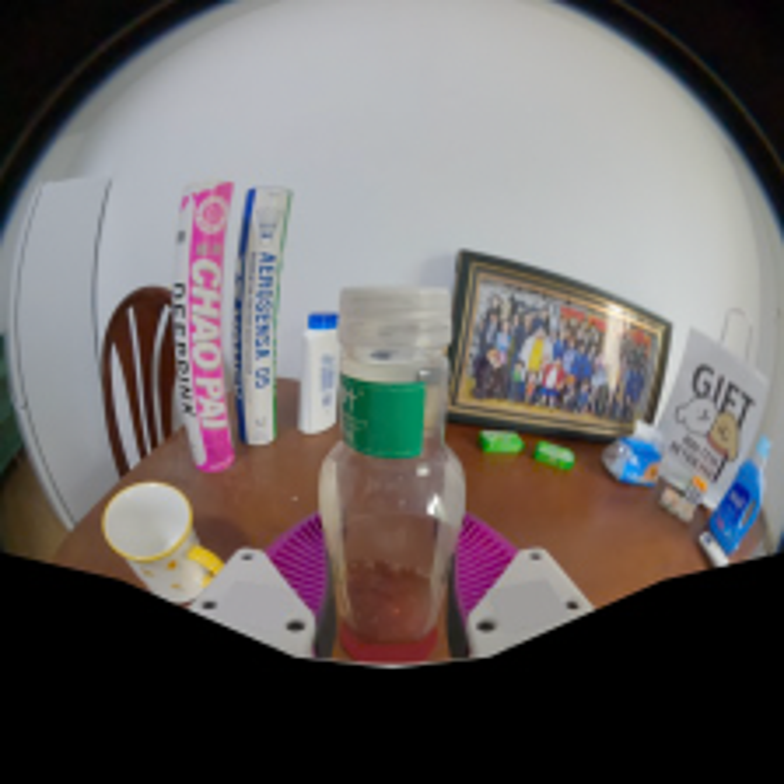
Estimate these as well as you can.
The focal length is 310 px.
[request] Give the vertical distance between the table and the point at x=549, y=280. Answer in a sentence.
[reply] Relative to the table, the height of the point at x=549, y=280 is 32.6 cm.
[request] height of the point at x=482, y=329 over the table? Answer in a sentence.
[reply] The point at x=482, y=329 is 19.6 cm above the table.
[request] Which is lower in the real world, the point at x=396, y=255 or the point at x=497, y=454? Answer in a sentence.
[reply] Of the point at x=396, y=255 and the point at x=497, y=454, the point at x=497, y=454 is lower.
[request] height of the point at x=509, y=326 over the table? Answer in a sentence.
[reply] The point at x=509, y=326 is 21.3 cm above the table.
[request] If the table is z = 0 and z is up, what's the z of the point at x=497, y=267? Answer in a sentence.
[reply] The point at x=497, y=267 is 32.3 cm above the table.
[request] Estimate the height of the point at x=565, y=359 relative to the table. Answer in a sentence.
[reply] The point at x=565, y=359 is 17.1 cm above the table.
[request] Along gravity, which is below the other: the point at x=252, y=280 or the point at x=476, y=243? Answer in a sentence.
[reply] Of the point at x=252, y=280 and the point at x=476, y=243, the point at x=252, y=280 is lower.
